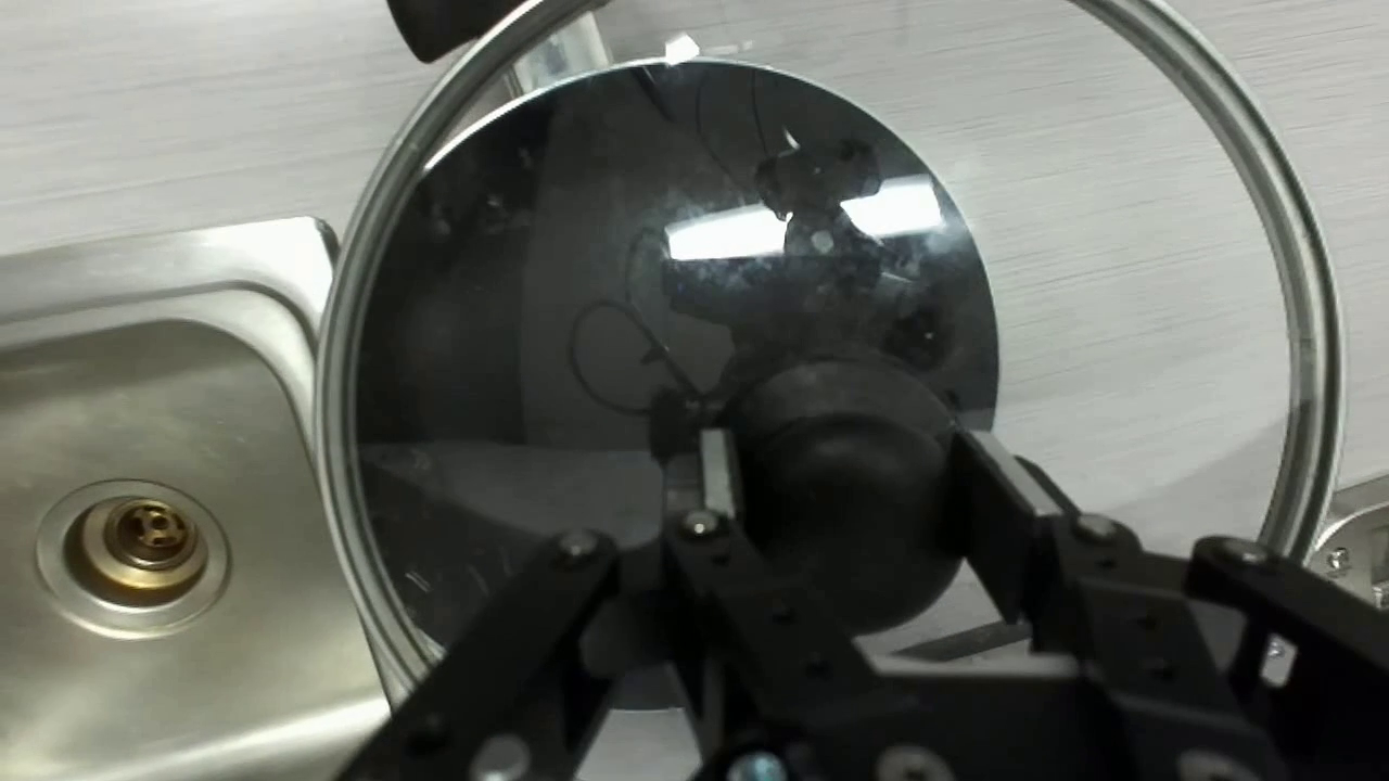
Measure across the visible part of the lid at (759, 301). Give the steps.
Actual size ~ 24.8 cm
Endpoints: (324, 364), (1313, 222)
Size in pixels = sqrt((1313 - 324)**2 + (364 - 222)**2) = 999 px
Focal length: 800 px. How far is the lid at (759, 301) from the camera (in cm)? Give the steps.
Distance from the camera = focal length * actual size / size in pixels = 800 * 24.8 / 999 = 19.9 cm
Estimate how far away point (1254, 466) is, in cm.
50.5
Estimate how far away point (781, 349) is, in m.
0.202
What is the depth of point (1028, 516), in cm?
13.1
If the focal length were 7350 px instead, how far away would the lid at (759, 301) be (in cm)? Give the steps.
Distance from the camera = focal length * actual size / size in pixels = 7350 * 24.8 / 999 = 182.5 cm
